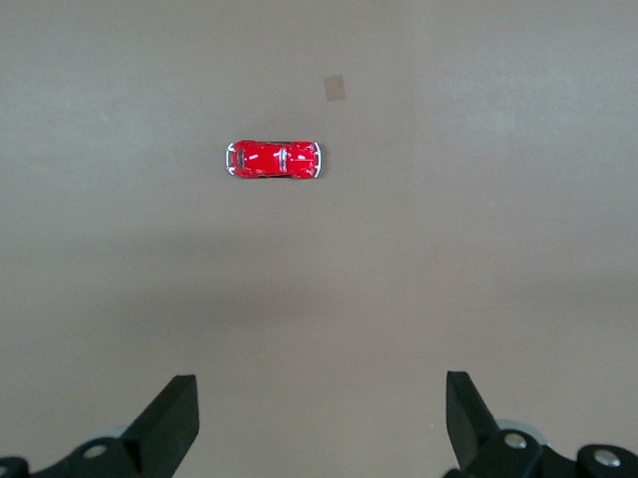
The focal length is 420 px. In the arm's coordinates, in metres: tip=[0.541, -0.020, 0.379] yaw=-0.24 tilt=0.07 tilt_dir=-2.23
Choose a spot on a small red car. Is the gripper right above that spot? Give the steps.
Small red car: pixel (296, 160)
Where the gripper would land: (352, 223)
Offset right in the picture ≈ -0.066 m
Offset up in the picture ≈ 0.083 m
Picture right, in the arm's axes = (cos(yaw), sin(yaw)) = (cos(-0.24), sin(-0.24)) = (0.971, -0.238)
Picture up, in the arm's axes = (-sin(yaw), cos(yaw)) = (0.238, 0.971)
Move = offset right × picture right + offset up × picture up = -0.066 × (0.971, -0.238) + 0.083 × (0.238, 0.971) = (-0.044, 0.096) m
Goal = tip + move = (0.541, -0.020) + (-0.044, 0.096) = (0.497, 0.076) m
Distance to move = √((-0.044)² + 0.096²) = 0.106 m
Lined up (within 0.02 m)? 0.106 ≥ 0.02, so no
